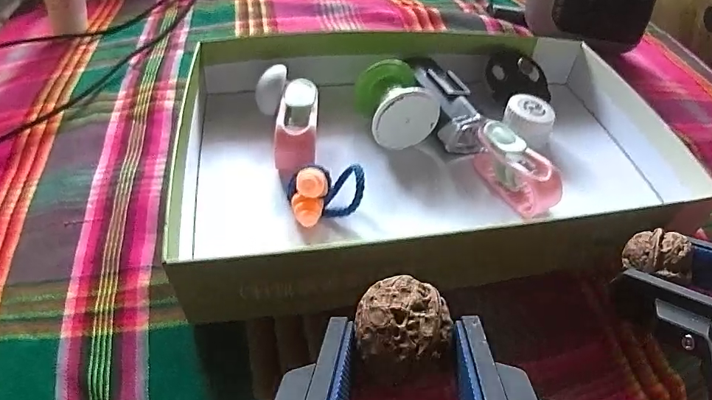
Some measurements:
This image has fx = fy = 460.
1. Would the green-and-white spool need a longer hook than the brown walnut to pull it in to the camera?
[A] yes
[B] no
A
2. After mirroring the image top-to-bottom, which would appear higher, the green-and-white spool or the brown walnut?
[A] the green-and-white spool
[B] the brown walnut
B
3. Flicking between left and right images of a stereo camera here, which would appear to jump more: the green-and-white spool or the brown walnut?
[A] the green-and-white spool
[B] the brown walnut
B
